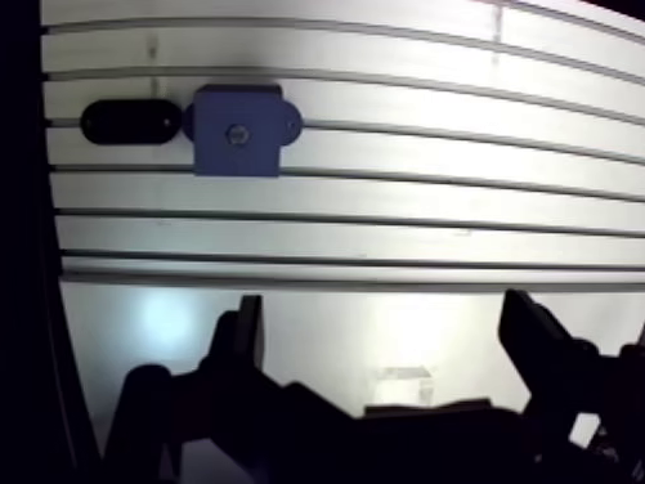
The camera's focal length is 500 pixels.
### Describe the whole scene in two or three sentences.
A blue, square-faced block with rounded tabs on its sides and a flat black oval piece sit side by side on a pale panel crossed by dark grooves. Below the panel is a plain, light, shiny area with bright reflections. Dark gripper fingers reach in from the bottom of the view.

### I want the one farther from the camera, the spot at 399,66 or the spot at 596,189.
The spot at 596,189.

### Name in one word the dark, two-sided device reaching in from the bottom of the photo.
Gripper

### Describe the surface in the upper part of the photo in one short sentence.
It is a pale surface with long, dark parallel grooves running across it.

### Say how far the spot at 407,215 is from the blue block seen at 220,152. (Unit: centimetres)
21.8 centimetres.

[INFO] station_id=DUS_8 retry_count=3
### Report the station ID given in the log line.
DUS_8

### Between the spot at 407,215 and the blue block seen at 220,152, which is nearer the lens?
The blue block seen at 220,152.

